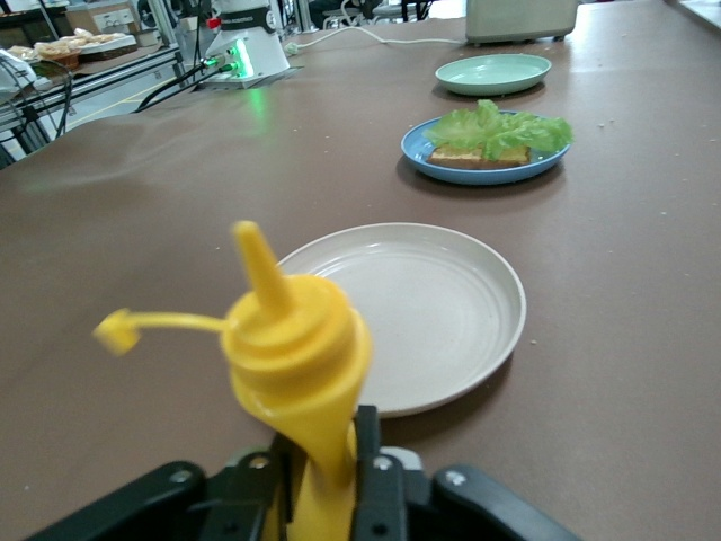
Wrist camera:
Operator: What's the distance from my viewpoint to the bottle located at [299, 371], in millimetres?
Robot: 114 mm
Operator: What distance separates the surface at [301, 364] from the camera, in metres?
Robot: 0.114 m
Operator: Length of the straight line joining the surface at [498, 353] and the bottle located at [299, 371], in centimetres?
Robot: 18.4 cm
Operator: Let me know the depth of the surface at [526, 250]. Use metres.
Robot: 0.380 m
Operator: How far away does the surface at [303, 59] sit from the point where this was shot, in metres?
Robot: 1.188 m
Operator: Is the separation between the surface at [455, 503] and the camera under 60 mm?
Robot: No
